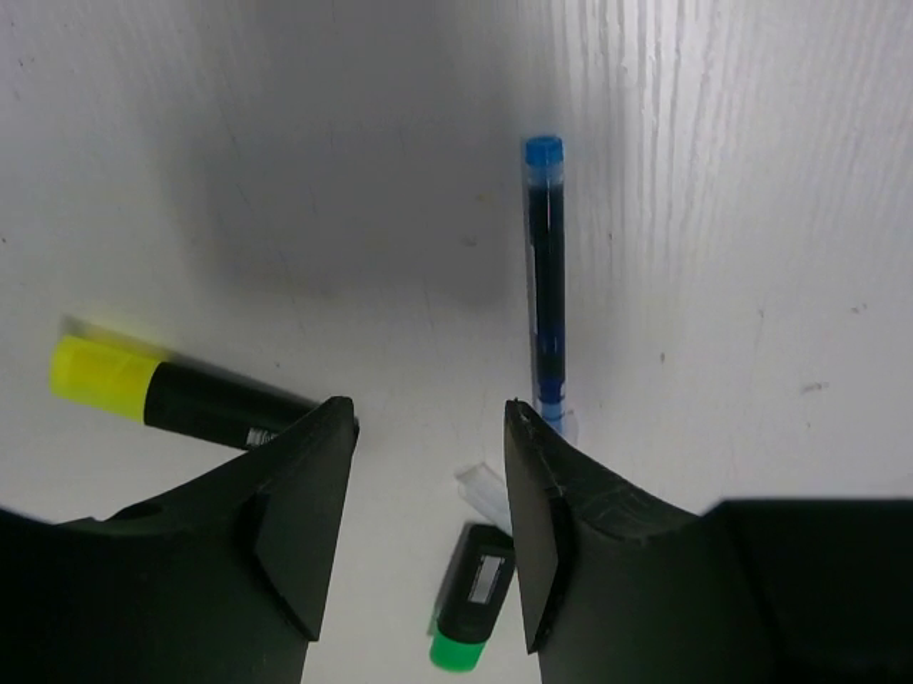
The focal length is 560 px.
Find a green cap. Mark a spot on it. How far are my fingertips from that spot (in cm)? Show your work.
Where the fingertips would meet: pixel (425, 410), depth ≈ 14.9 cm
Green cap: pixel (454, 656), depth ≈ 28.0 cm
Forward = object depth − fingertip depth = 28.0 − 14.9 = 13.1 cm
Right of the fingertips ≈ 1.0 cm
Down from the fingertips ≈ 13.9 cm
Distance = √(forward² + right² + down²) = √(13.1² + 1.0² + 13.9²) = 19.1 cm
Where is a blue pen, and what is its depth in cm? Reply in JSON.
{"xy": [547, 148], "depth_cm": 14.1}
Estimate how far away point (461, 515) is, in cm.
23.8
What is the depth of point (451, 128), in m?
0.14
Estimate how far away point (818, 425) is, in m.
0.20
